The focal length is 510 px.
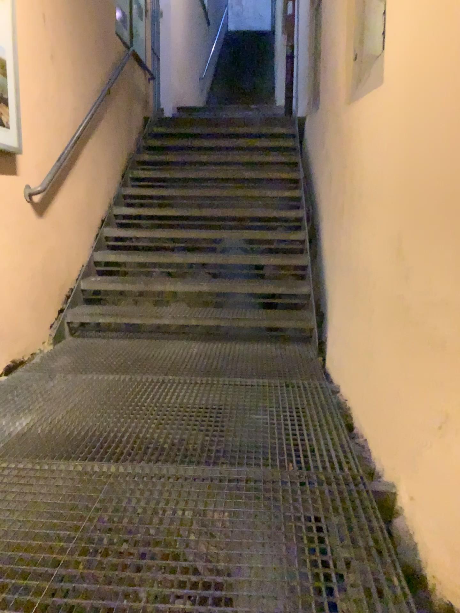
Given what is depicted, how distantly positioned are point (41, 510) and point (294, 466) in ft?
2.60

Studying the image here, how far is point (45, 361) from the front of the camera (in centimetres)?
277

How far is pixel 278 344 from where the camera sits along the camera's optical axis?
10.2 feet

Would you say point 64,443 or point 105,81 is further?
point 105,81

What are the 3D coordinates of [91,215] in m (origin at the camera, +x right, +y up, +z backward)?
(-1.06, 0.65, -3.92)

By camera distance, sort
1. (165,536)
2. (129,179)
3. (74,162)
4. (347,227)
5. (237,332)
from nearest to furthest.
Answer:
(165,536) → (347,227) → (237,332) → (74,162) → (129,179)

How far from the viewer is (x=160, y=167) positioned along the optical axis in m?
4.92

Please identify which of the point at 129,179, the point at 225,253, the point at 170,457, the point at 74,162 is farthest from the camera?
the point at 129,179

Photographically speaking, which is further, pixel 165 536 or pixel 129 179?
pixel 129 179

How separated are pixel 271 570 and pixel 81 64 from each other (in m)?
3.71

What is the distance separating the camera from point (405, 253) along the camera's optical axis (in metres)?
1.66

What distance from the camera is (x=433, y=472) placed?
131cm

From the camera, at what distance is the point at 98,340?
3.12 meters

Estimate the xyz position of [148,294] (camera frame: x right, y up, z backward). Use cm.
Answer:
(-56, 4, -355)

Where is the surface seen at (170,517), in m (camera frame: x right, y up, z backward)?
(-0.16, -0.60, -1.40)

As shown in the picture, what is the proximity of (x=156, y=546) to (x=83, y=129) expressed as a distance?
3232 millimetres

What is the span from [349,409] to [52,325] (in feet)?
6.42

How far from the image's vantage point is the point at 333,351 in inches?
114

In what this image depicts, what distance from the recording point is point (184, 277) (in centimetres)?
366

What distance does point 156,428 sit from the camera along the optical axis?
6.51 feet

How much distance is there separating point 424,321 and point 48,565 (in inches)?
45.9

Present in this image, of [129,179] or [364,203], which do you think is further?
[129,179]

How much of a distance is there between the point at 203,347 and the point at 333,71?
2313mm
